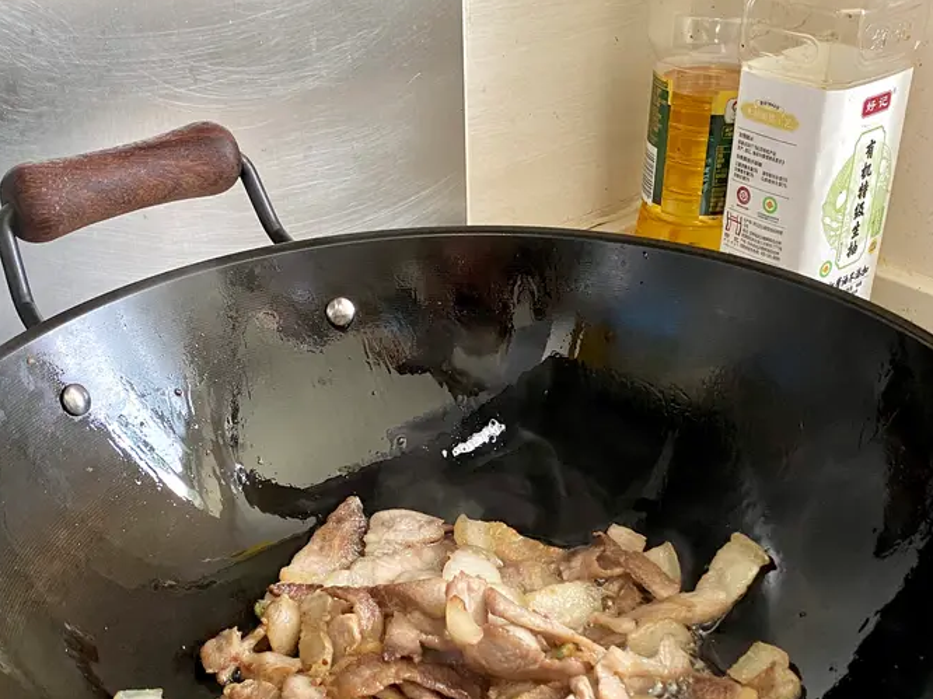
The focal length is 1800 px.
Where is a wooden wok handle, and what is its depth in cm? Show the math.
Location: (118, 181)
Edges: (3, 203), (238, 150)
Size in pixels = √((238 − 3)² + (203 − 150)²) = 241 px
Actual size ≈ 8.9 cm
Distance = focal length × actual size ÷ size in pixels = 1800 × 8.9 ÷ 241 = 66.5 cm
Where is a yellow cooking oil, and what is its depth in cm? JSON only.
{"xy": [696, 79], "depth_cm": 85.6}
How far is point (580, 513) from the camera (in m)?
0.779
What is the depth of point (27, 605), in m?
0.659
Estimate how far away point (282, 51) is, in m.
0.762
